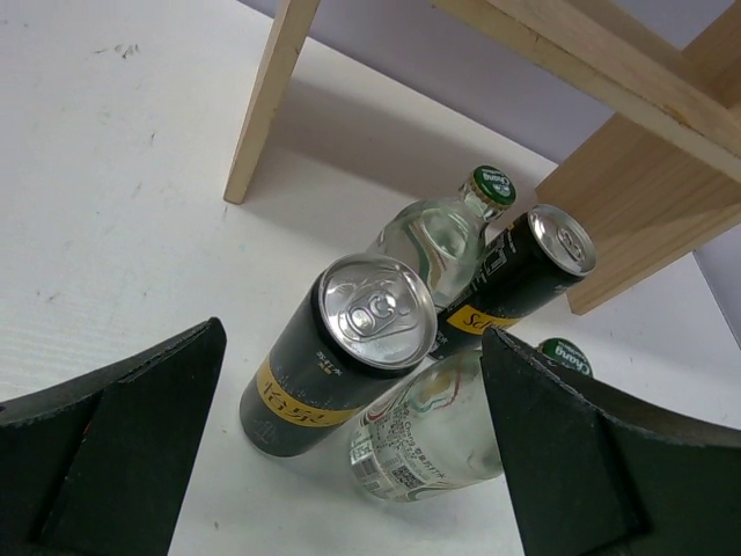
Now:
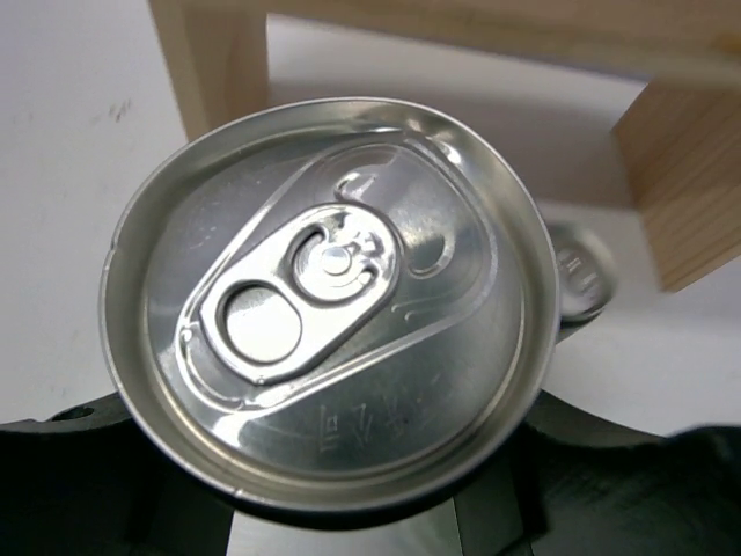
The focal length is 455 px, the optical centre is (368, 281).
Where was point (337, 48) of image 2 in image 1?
[332, 63]
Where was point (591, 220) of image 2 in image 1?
hidden
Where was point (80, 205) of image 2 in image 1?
[80, 124]
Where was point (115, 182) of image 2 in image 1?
[119, 113]
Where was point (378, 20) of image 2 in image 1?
[476, 20]
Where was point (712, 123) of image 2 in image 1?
[618, 188]
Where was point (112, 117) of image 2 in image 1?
[119, 54]
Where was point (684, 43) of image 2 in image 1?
[652, 103]
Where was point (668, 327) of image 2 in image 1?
[577, 339]
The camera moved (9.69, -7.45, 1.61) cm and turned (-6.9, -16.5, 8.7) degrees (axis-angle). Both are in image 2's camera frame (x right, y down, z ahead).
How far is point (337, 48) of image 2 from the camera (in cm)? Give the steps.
Same point in image 1: (332, 63)
Lens distortion: small
With the camera's turn undone = (332, 63) rotated by (6.9, 16.5, -8.7) degrees = (426, -13)
Disparity in x = 426 - 337 = 89 px
Pixels from centre = 426 - 368 = 58 px
Depth = (focal length * move right - pixels from centre * move ahead) / disparity = (455 * 9.69 - 58 * 1.61) / 89 = (4408.95 - 93.38) / 89 = 4315.57 / 89 = 48.5 cm
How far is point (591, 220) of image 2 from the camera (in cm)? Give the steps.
Same point in image 1: hidden, so can't triangulate
Depth by eye ~ 42.7 cm
